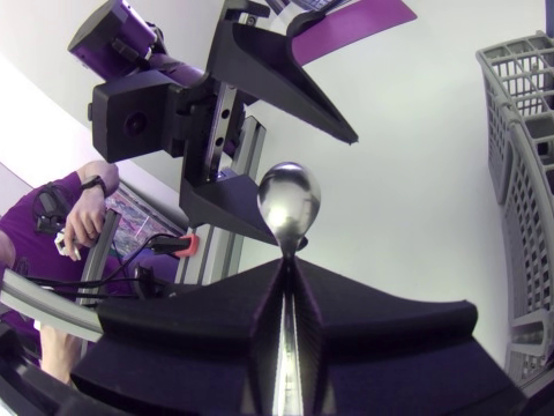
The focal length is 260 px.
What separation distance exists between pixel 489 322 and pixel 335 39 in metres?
0.548

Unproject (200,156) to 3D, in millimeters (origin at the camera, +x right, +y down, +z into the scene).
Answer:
(-52, -34, 169)

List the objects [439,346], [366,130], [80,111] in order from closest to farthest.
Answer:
[439,346] → [366,130] → [80,111]

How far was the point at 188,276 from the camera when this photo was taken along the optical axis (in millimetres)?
308

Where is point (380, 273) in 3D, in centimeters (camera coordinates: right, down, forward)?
(8.8, 5.7, 21.0)

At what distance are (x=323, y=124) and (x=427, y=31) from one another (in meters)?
0.395

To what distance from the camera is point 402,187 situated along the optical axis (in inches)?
9.18

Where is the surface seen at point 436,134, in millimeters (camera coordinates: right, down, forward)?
(167, -76, 231)

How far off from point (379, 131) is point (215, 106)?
0.208 metres

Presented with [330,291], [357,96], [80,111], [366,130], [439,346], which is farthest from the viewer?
[80,111]

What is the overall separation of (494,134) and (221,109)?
0.193 m

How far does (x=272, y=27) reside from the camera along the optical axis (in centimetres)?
79.0

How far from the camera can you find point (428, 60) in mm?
280

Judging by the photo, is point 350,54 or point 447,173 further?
point 350,54

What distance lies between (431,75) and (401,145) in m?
0.123

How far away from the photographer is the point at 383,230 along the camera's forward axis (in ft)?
0.744

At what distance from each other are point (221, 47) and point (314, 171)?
221 millimetres

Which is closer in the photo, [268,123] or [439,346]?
[439,346]

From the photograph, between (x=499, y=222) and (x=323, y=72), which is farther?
(x=323, y=72)

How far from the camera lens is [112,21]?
113 millimetres

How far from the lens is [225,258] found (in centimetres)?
30.7

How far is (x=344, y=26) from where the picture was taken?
18.42 inches

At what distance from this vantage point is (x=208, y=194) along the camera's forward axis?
0.531 ft
